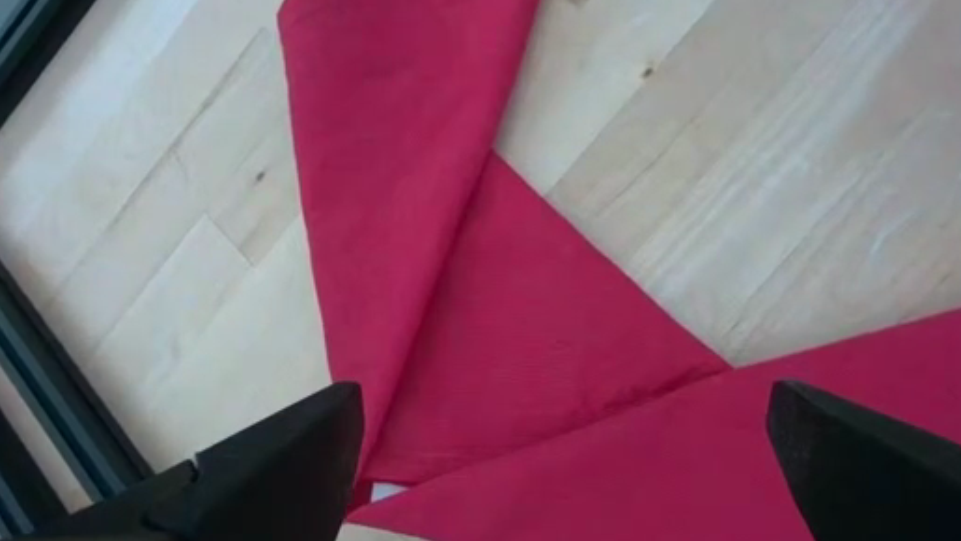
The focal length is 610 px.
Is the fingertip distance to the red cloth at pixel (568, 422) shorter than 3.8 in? No.
